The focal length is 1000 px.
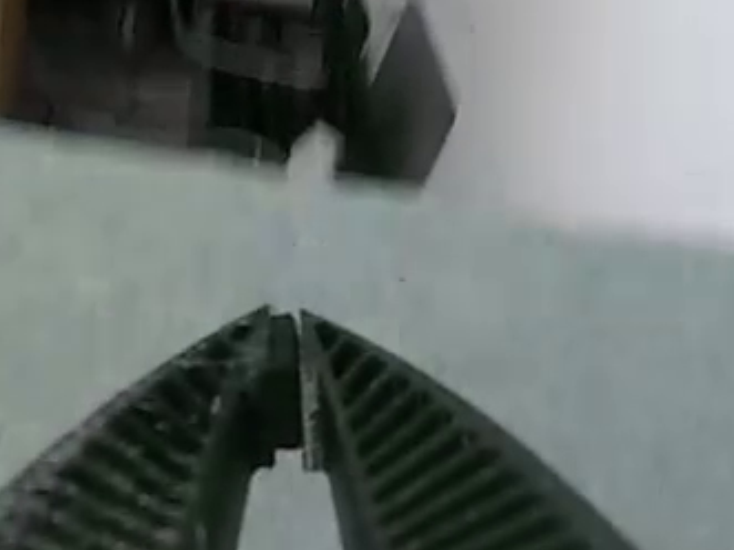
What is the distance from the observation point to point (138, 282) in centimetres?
52.5

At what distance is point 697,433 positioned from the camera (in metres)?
0.564

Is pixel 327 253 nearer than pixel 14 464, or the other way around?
pixel 14 464

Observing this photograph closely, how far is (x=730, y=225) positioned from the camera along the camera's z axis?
28.72 inches

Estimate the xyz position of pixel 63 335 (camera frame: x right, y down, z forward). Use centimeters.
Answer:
(-14.8, 2.9, 49.5)

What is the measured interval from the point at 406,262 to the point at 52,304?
19.8 cm

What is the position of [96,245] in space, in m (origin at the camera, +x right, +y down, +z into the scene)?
(-0.143, -0.016, 0.533)

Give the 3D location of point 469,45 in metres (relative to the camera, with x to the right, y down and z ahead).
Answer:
(0.117, -0.261, 1.130)

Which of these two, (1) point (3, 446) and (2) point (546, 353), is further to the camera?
(2) point (546, 353)

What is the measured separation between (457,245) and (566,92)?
393 millimetres

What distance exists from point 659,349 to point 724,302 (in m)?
0.069

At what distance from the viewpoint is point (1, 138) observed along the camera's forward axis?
562 millimetres

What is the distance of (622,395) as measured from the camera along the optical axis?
1.861 ft

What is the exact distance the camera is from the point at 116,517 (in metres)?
0.094

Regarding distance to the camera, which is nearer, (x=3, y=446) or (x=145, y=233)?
(x=3, y=446)

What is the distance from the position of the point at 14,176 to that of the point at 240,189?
0.411 feet

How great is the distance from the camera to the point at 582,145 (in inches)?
36.00

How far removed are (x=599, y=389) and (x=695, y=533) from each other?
0.280 ft

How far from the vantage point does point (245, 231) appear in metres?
0.565

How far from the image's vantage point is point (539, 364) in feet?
1.853

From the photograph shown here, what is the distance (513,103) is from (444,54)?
194 mm
